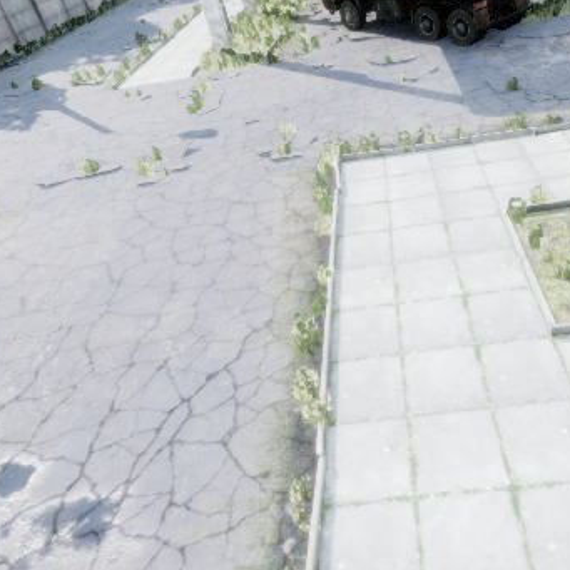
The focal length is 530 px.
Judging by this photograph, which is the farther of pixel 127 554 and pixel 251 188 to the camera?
pixel 251 188

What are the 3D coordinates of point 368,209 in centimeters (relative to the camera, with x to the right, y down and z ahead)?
(166, -150, 1021)

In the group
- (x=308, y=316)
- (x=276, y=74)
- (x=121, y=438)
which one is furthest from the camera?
(x=276, y=74)

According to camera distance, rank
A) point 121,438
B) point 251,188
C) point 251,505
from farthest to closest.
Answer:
1. point 251,188
2. point 121,438
3. point 251,505

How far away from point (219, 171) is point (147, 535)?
8.68 meters

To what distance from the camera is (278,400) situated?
23.8ft

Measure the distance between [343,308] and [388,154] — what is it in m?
5.04

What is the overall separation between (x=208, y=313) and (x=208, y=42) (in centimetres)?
1944

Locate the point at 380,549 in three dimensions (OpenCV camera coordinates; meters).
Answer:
(0.97, 2.55, 5.48)

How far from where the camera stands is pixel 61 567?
6365 millimetres

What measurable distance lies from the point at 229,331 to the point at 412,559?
4.25 m

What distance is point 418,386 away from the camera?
677cm

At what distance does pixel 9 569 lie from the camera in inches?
257

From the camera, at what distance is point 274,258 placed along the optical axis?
972 centimetres

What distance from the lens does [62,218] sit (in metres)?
13.0

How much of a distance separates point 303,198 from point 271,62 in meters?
10.7

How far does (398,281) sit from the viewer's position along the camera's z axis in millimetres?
8381

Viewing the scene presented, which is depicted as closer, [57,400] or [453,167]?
[57,400]

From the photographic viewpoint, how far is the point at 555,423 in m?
5.86

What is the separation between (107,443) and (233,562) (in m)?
2.49

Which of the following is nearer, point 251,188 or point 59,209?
point 251,188

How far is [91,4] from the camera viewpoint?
3807 cm

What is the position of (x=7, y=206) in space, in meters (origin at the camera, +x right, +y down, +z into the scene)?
(-6.69, -2.05, 14.24)
